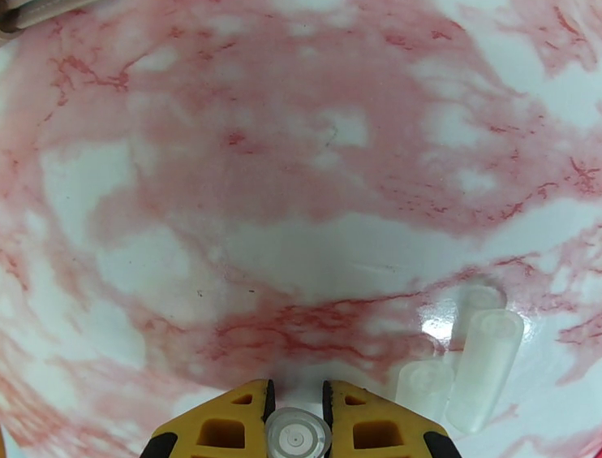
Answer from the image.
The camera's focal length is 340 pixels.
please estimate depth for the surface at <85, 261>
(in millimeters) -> The depth is 86 millimeters.
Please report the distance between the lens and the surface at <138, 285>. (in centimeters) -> Roughly 8.6 centimeters.
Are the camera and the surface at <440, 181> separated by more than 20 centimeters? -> No.
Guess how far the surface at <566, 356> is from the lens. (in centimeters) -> I'd estimate 8.2 centimeters.
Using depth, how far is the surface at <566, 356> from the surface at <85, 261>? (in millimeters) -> It comes to 157 millimeters.
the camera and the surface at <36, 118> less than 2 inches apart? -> No.
